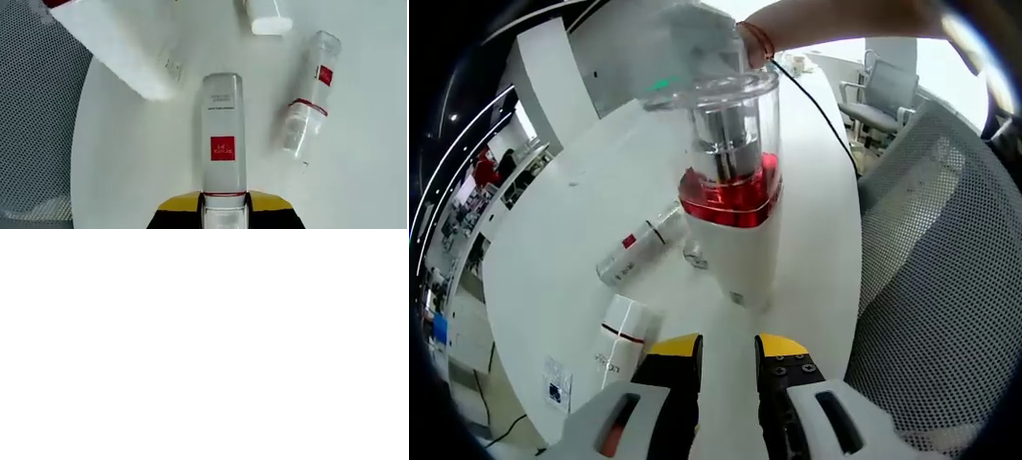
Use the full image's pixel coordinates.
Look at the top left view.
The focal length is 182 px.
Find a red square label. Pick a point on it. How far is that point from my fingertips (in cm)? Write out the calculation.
Where the fingertips would meet: pixel (240, 188), depth ≈ 12.8 cm
Red square label: pixel (222, 148), depth ≈ 10.5 cm
Ahead = object depth − fingertip depth = 10.5 − 12.8 = -2.3 cm
Right of the fingertips ≈ -1.3 cm
Down from the fingertips ≈ -3.6 cm
Straight-line distance = √(ahead² + right² + down²) = √((-2.3)² + (-1.3)² + (-3.6)²) = 4.5 cm
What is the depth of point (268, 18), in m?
0.142
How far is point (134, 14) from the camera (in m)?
0.069
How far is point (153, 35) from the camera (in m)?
0.094
